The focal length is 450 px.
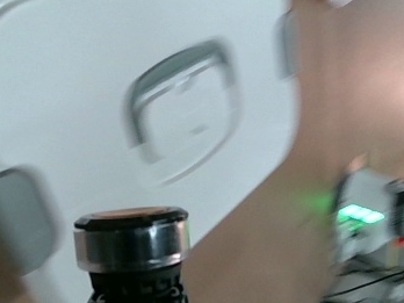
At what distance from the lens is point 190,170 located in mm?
374

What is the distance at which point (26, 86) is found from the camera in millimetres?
251

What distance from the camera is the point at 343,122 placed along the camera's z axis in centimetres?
98.1

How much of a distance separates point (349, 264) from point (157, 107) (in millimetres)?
996

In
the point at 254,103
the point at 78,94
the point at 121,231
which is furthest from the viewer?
the point at 254,103

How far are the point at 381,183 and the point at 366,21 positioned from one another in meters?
0.348

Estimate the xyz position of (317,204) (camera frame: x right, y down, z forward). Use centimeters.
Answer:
(24.1, 11.3, 95.5)

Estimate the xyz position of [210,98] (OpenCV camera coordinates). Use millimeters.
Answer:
(7, -44, 376)

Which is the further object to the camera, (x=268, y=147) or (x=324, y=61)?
(x=324, y=61)

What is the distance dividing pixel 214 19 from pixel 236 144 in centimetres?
11.3

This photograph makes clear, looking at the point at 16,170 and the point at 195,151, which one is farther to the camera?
the point at 195,151

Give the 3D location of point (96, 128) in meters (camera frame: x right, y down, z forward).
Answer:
(-0.069, -0.015, 0.293)

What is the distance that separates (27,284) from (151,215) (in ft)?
0.604

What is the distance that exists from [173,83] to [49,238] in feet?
0.474

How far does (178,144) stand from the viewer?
35.5 centimetres

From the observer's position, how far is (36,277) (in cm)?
27.7

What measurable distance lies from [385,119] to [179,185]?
97.4cm

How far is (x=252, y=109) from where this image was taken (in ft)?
1.390

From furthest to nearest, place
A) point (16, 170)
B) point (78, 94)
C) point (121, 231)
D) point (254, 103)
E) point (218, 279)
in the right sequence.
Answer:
point (218, 279), point (254, 103), point (78, 94), point (16, 170), point (121, 231)

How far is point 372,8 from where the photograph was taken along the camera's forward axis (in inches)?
39.20

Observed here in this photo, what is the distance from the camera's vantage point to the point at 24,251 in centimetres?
26.5

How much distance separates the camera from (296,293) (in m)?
0.948

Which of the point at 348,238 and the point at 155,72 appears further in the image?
the point at 348,238
